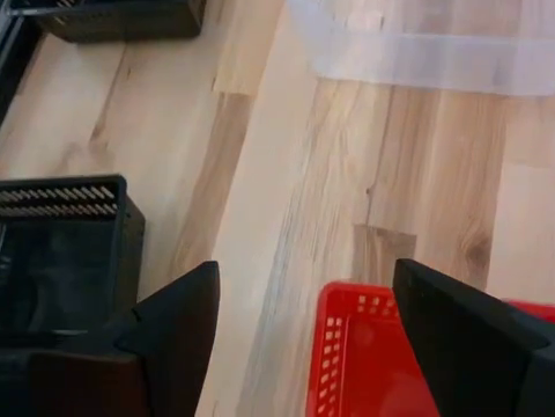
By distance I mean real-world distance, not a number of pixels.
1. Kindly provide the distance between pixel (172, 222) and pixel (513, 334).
About 23.8 cm
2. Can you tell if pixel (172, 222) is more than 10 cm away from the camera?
Yes
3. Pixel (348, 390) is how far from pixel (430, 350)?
About 15.3 cm
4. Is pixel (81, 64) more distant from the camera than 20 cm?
Yes
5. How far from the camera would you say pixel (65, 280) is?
About 27.2 cm
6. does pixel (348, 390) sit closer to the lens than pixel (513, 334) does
No
